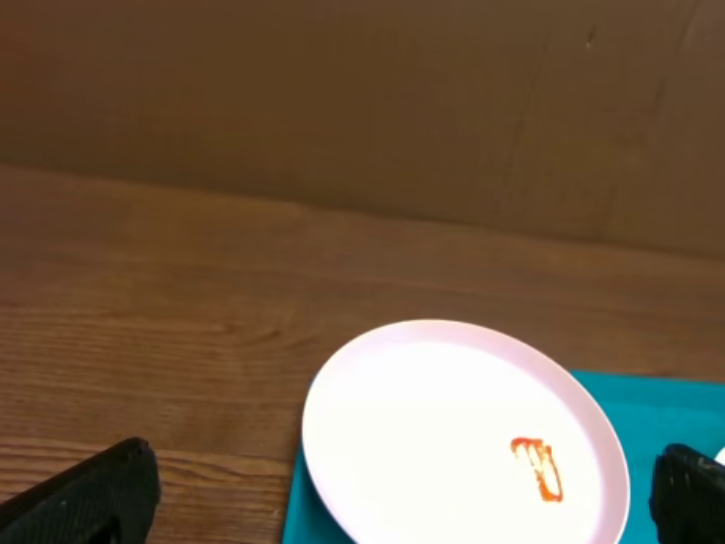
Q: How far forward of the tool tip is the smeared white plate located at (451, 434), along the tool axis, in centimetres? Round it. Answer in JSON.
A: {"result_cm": 17}
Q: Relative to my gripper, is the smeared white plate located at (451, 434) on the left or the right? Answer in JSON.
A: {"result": "right"}
